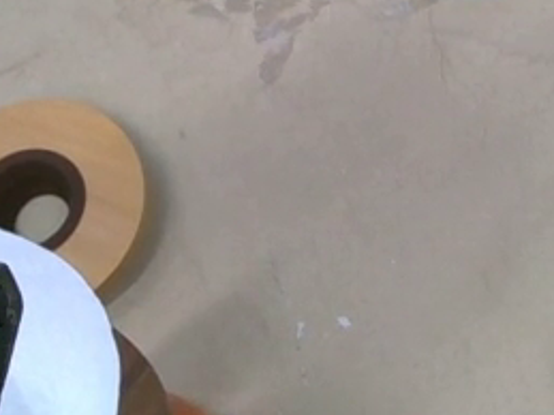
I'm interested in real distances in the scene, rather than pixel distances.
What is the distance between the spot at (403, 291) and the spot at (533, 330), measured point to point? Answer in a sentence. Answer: The estimated distance from the spot at (533, 330) to the spot at (403, 291) is 2.6 inches.
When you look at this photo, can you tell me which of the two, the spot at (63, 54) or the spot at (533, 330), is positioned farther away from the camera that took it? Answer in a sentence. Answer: Given the spot at (63, 54) and the spot at (533, 330), the farther one from the lens is the spot at (63, 54).
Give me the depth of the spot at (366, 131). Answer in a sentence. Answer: In this image, the depth of the spot at (366, 131) is roughly 19.4 inches.
